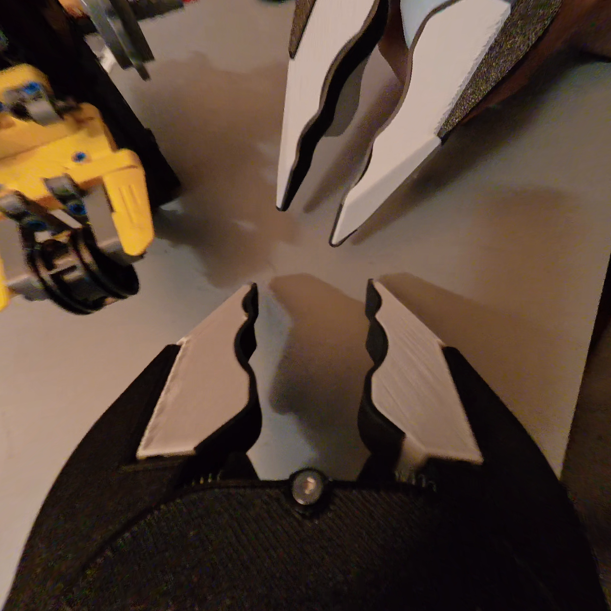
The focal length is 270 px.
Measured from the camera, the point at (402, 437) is 0.063 meters away.
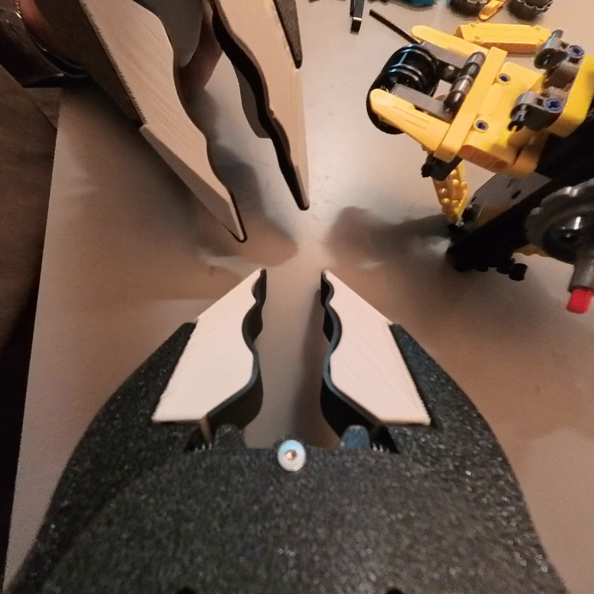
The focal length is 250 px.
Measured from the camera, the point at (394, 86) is 0.121 meters away.
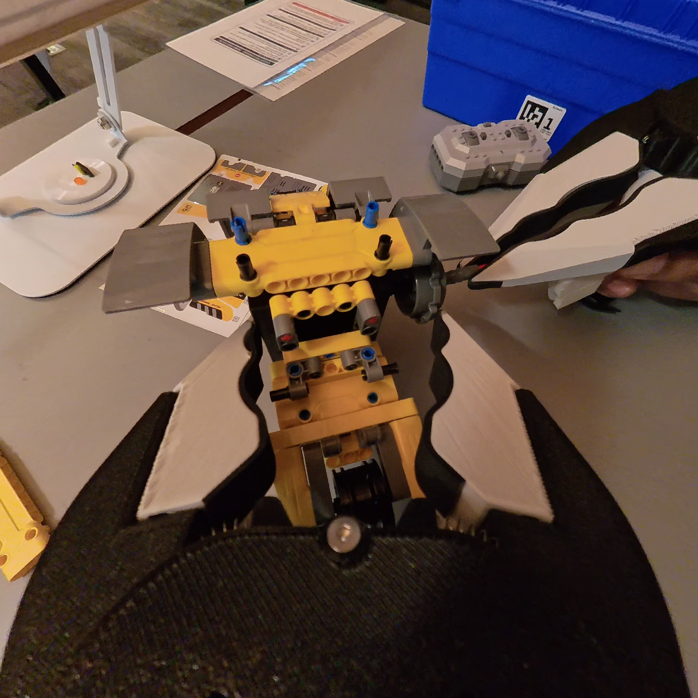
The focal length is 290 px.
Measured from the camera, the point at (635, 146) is 0.144 meters away.
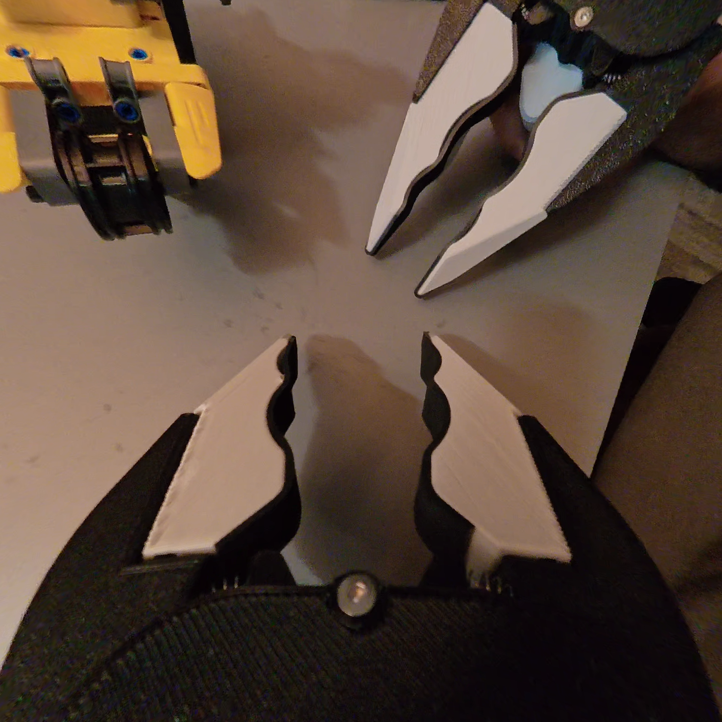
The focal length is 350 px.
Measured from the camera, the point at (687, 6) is 0.122 meters away.
